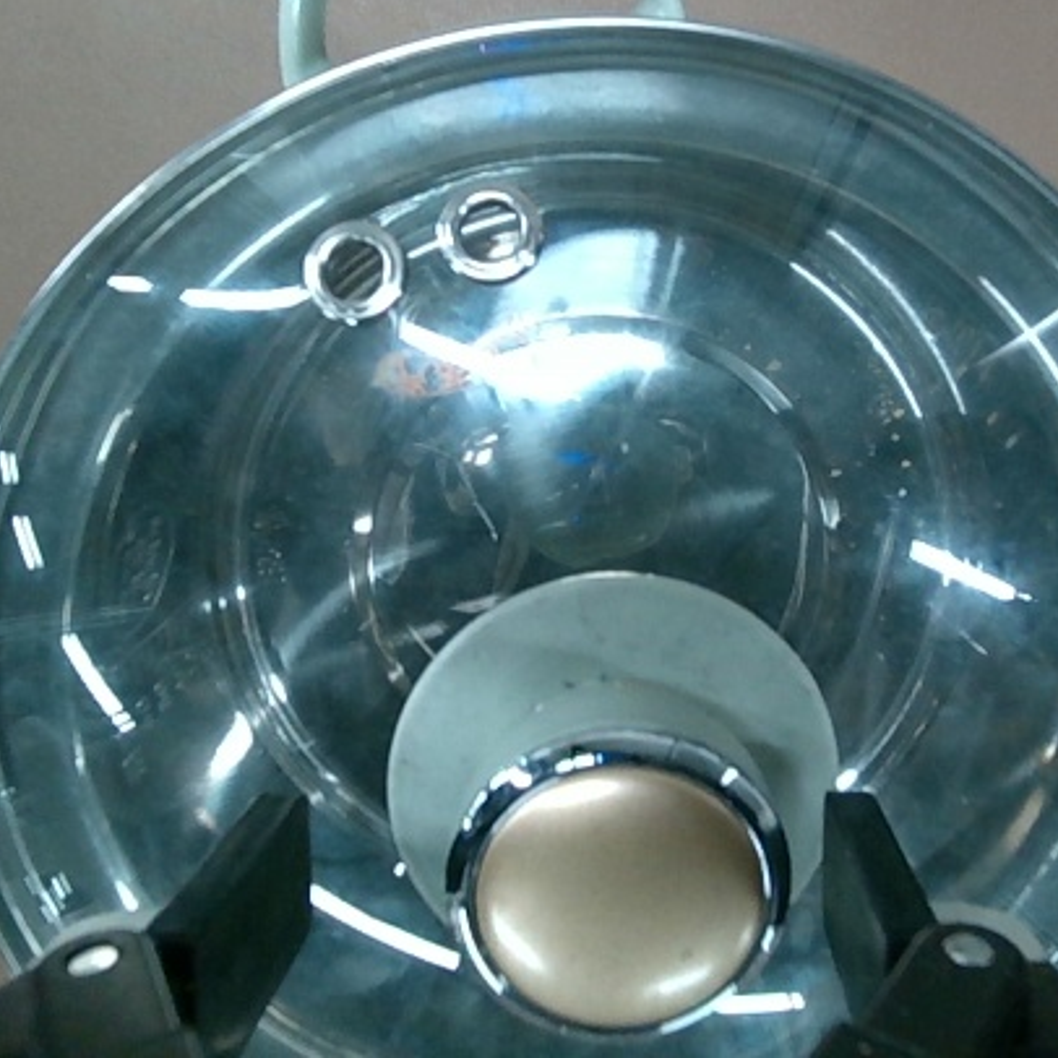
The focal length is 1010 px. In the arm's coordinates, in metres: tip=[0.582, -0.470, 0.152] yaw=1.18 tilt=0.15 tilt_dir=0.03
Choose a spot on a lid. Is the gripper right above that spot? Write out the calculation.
Lid: at (522, 308)
Spot straight below the gripper: (567, 825)
Offset right in the picture ≈ -0.006 m
Offset up in the picture ≈ 0.078 m
Picture right, in the arm's axes = (cos(yaw), sin(yaw)) = (cos(1.18), sin(1.18)) = (0.381, 0.925)
Picture up, in the arm's axes = (-sin(yaw), cos(yaw)) = (-0.925, 0.381)
Move = offset right · picture right + offset up · picture up = -0.006 · (0.381, 0.925) + 0.078 · (-0.925, 0.381) = (-0.074, 0.024) m
Target = tip + move = (0.582, -0.470) + (-0.074, 0.024) = (0.508, -0.446) m
Length of the move = √((-0.074)² + 0.024²) = 0.078 m
Lined up (within 0.02 m)? 0.078 ≥ 0.02, so no
